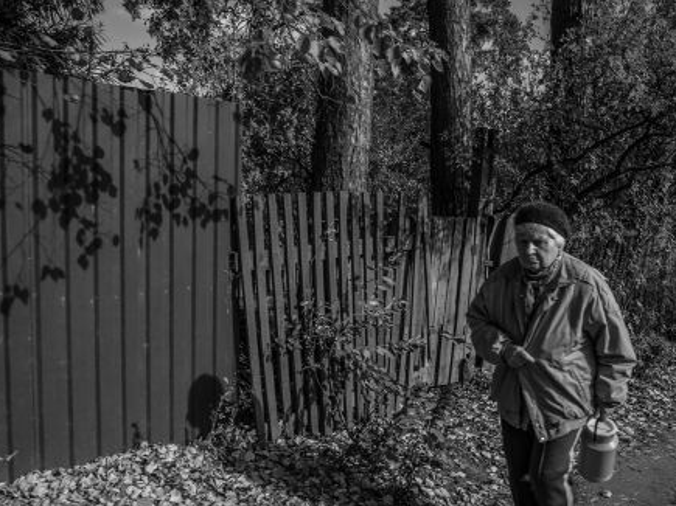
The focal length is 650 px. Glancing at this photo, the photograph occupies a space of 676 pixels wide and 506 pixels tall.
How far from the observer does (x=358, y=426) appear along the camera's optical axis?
5015 millimetres

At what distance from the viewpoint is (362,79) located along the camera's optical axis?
6318mm

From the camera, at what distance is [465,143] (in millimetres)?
7640

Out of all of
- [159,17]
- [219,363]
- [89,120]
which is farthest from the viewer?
[159,17]

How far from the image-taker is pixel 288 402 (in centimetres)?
468

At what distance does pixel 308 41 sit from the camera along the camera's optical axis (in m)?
4.13

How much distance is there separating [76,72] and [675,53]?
17.9ft

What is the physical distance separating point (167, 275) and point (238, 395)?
1052 mm

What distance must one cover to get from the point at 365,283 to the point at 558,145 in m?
2.78

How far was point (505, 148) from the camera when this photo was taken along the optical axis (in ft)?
22.2

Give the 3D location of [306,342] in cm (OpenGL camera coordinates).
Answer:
(-23, -66, -471)

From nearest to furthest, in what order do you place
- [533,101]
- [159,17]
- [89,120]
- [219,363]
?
[89,120]
[219,363]
[159,17]
[533,101]

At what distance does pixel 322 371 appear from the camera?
4.82 meters

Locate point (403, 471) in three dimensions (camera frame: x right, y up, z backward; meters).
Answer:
(0.43, -1.45, -4.27)

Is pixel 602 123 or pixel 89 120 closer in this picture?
pixel 89 120

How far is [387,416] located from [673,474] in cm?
216

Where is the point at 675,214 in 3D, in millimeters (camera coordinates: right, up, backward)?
(3733, 419, -7277)

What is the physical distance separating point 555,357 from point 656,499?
6.49ft

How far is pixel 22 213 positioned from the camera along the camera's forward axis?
3.50m

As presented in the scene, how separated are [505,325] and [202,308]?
2.01 m

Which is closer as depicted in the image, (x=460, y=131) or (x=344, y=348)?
(x=344, y=348)

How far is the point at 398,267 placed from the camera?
5358mm
